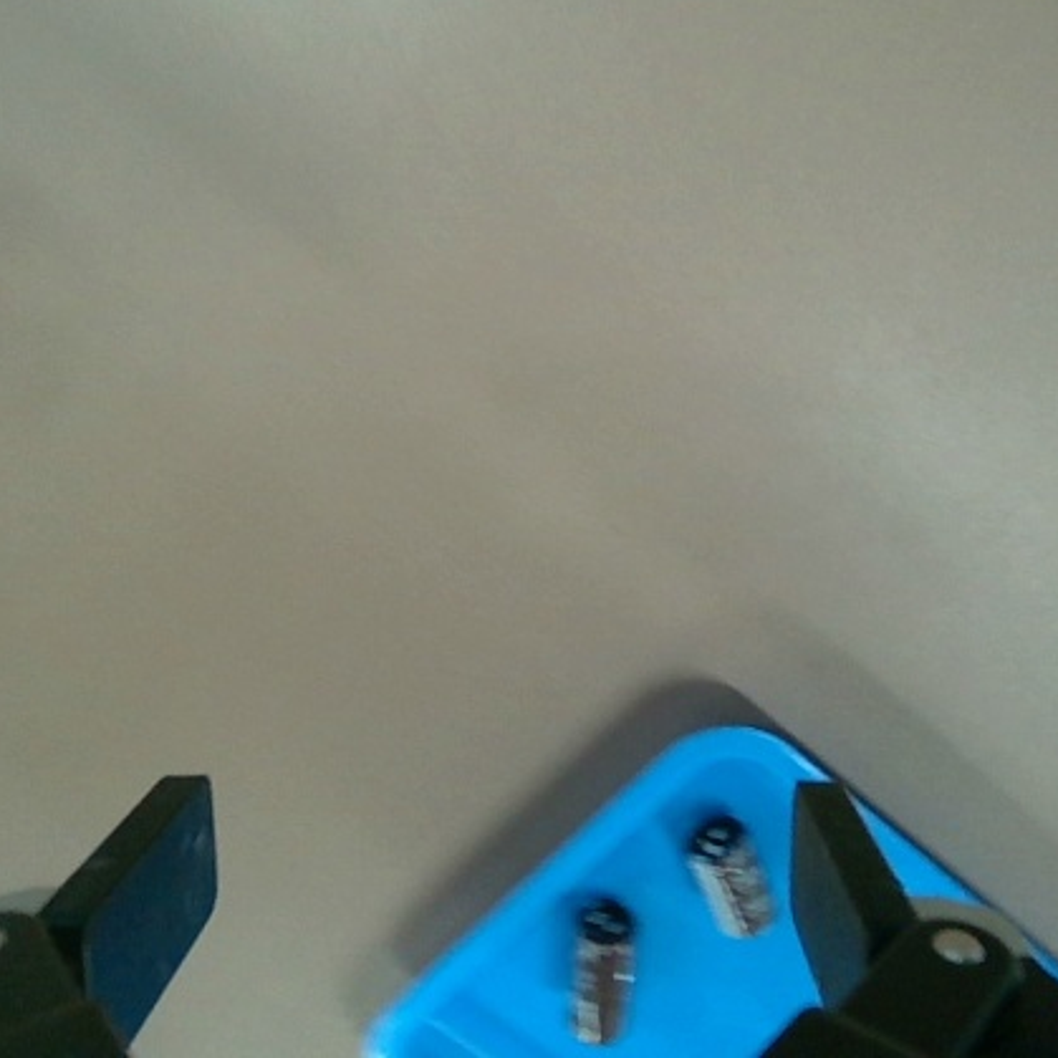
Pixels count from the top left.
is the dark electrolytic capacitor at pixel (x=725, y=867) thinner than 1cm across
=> no
